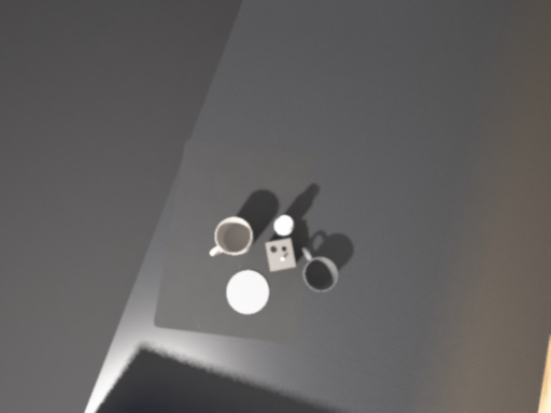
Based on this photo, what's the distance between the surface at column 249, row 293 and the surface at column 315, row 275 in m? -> ~0.169 m.
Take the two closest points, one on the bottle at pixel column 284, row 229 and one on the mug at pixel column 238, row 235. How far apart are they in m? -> ~0.055 m.
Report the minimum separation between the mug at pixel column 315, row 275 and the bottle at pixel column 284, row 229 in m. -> ~0.047 m.
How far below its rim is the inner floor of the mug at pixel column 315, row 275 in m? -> ~0.068 m.
